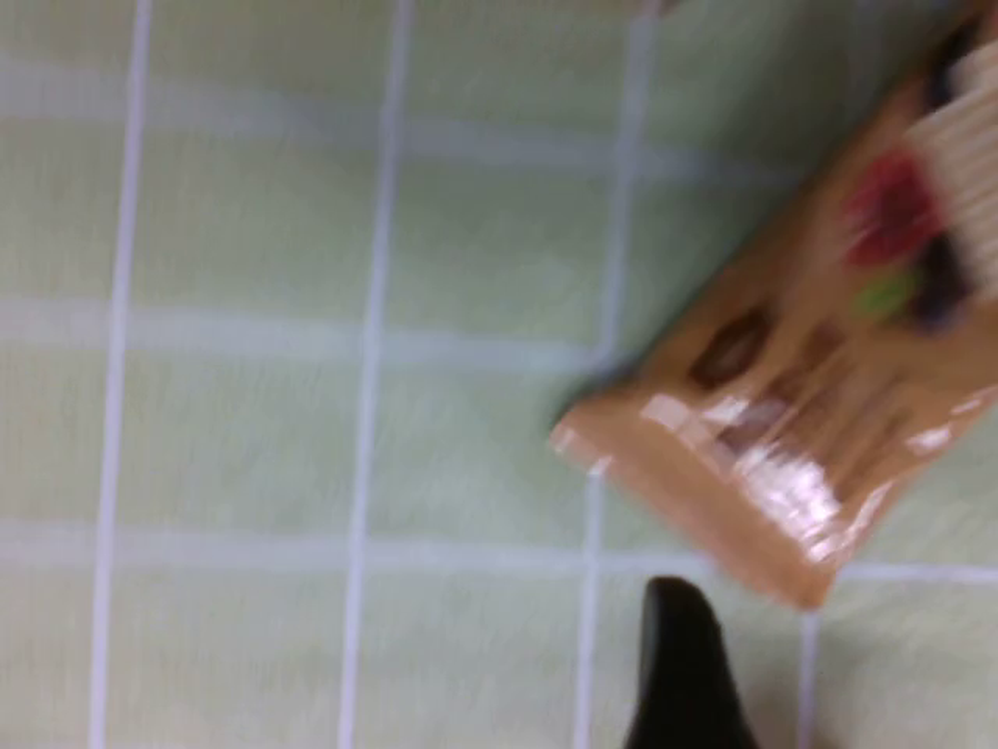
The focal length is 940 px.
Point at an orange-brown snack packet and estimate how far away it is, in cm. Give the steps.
Position in the image: (811, 420)
Edges: (771, 219), (974, 420)
Apparent span = √((974 − 771)² + (420 − 219)²) = 286 px
Real span ≈ 5.6 cm
Depth = focal length × real span ÷ apparent span = 940 × 5.6 ÷ 286 = 18.4 cm
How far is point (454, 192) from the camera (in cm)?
19.3
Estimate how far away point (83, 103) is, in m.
0.17
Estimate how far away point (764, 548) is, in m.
0.19
